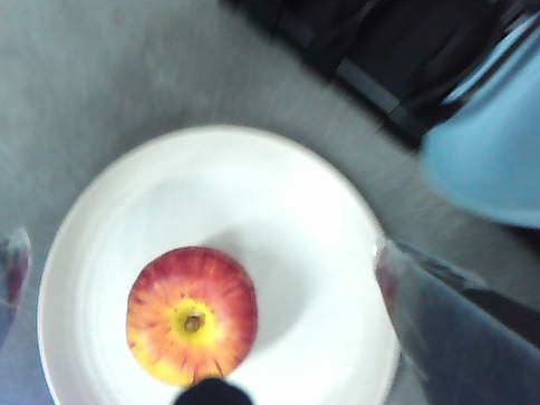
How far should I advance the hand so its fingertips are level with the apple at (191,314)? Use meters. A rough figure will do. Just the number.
0.08
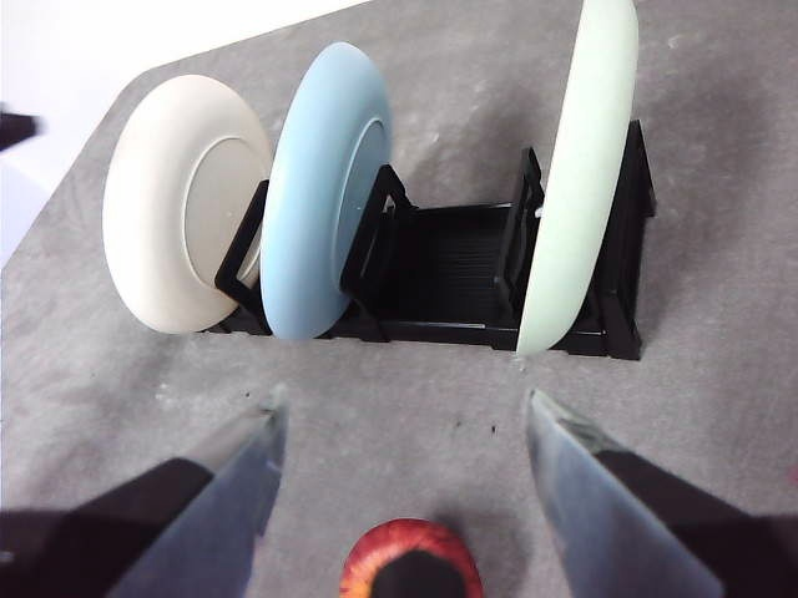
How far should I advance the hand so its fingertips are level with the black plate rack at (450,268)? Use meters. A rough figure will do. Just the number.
0.29
